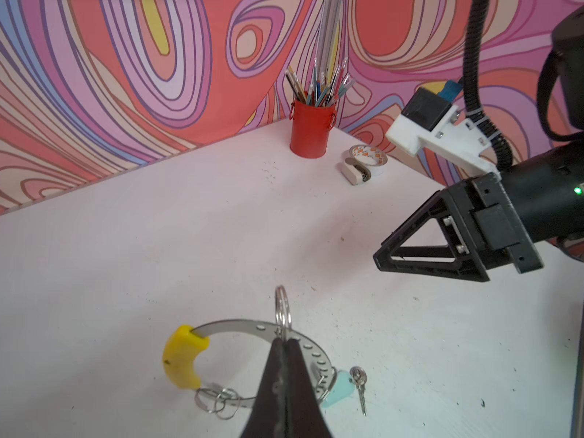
I'm trying to figure out if point (178, 179) or point (21, 373) is closer to the camera. Which?
Point (21, 373)
the camera and point (335, 22) less than 35 cm apart? Return a boolean.
False
Going by depth from the camera, is point (280, 66) the nearer one relative to point (443, 418)? Return a boolean.
False
